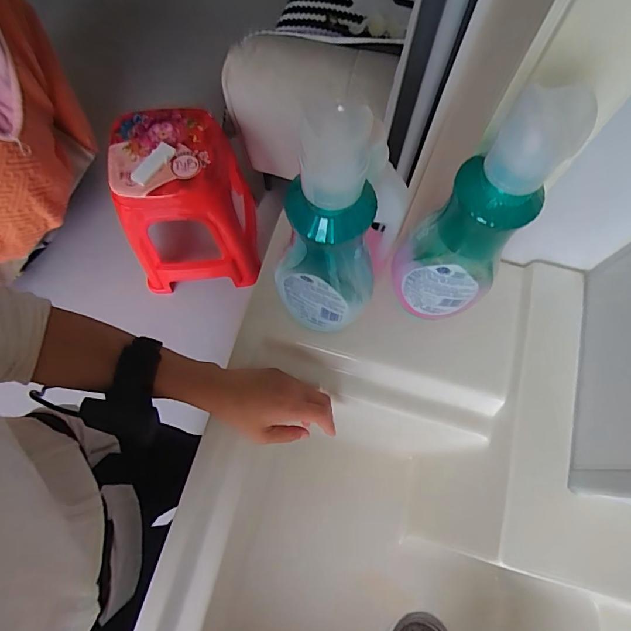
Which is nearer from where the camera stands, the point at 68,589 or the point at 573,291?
the point at 68,589

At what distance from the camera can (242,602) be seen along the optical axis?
626 mm

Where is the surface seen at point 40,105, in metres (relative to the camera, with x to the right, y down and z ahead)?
(-0.692, -0.529, 1.079)

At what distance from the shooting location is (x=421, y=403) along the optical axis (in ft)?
1.62

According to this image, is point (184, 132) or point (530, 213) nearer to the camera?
point (530, 213)

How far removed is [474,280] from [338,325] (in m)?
0.14

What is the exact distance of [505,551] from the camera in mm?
416

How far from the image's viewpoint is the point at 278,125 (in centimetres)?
111.5

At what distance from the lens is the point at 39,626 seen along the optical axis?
28.8 centimetres

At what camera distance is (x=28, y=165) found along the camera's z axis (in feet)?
3.61

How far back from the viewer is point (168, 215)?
3.589 ft

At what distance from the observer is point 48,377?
403 mm

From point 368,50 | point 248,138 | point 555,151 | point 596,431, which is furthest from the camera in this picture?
point 248,138

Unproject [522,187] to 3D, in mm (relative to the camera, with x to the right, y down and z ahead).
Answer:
(141, -87, 292)

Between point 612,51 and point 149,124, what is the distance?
1093 mm

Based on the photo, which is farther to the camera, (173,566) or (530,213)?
(173,566)

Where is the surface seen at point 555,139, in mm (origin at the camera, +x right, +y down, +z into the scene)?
(145, -106, 260)

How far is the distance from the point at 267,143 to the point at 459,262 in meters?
0.97

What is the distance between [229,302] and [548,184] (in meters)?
1.44

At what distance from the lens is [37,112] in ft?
3.53

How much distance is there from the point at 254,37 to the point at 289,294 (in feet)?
2.84

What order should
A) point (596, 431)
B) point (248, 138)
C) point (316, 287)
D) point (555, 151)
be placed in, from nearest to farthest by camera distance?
1. point (555, 151)
2. point (316, 287)
3. point (596, 431)
4. point (248, 138)
